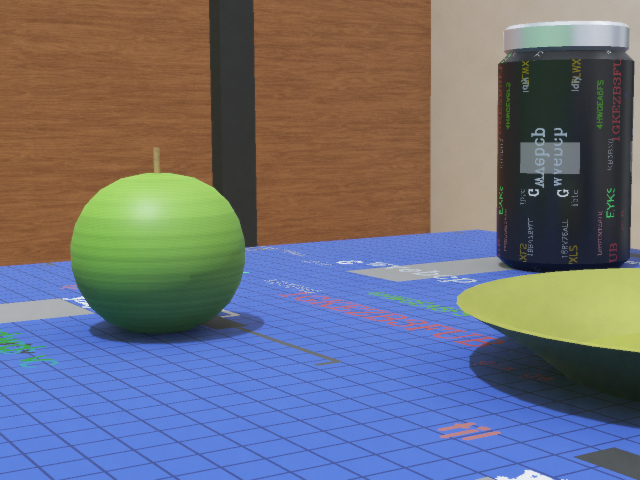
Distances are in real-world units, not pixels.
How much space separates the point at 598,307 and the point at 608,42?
210 mm

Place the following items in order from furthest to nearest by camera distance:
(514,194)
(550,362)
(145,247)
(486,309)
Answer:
(514,194) → (145,247) → (486,309) → (550,362)

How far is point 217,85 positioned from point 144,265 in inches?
58.78

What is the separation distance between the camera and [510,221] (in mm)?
591

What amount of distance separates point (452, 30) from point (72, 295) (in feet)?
14.14

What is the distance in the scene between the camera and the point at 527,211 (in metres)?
0.58

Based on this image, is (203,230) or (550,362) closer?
(550,362)

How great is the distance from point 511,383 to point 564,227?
248 mm

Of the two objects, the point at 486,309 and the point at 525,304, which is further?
the point at 525,304

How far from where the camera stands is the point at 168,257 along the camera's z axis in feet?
1.29

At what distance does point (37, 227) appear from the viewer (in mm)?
3670

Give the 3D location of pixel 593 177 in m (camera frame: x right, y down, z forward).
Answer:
(0.145, -0.033, 0.569)

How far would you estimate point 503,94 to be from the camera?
592 millimetres

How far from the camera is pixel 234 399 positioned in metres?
0.32

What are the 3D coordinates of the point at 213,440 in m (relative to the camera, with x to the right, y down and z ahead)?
(-0.028, 0.053, 0.282)

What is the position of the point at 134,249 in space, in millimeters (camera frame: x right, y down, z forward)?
(-68, 3, 393)

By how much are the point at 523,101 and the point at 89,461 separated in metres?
0.38

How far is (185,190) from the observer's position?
40.7cm

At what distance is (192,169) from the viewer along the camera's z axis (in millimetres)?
4044

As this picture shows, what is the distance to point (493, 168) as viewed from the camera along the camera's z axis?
4549 mm

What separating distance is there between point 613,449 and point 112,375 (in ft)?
0.54

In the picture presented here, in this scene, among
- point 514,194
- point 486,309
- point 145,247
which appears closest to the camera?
point 486,309

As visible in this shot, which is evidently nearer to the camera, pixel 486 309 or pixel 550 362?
pixel 550 362
